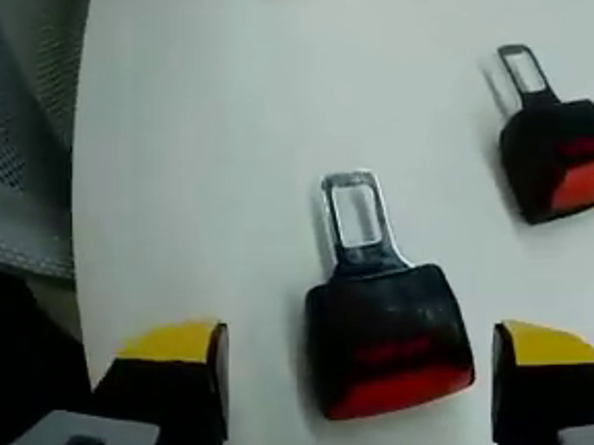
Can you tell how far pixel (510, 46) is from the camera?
approx. 201 mm
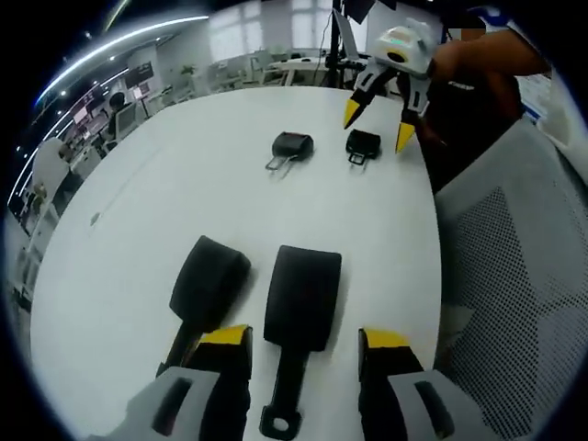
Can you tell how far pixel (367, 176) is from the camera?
approx. 232 mm
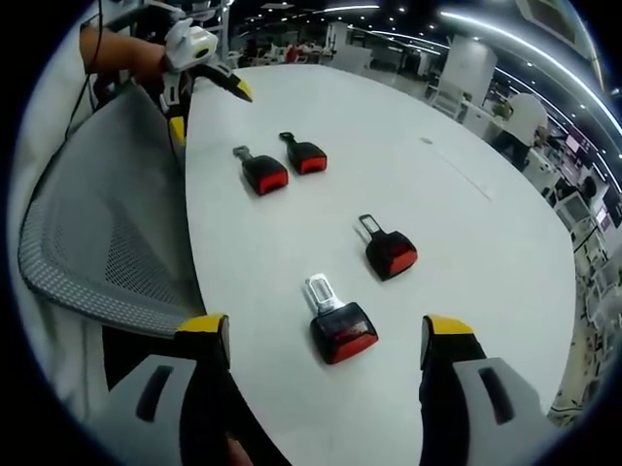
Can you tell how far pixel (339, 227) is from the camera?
approx. 274 mm
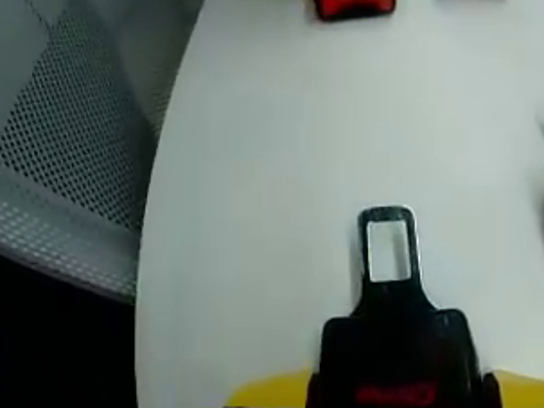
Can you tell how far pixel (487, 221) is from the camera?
approx. 136 mm
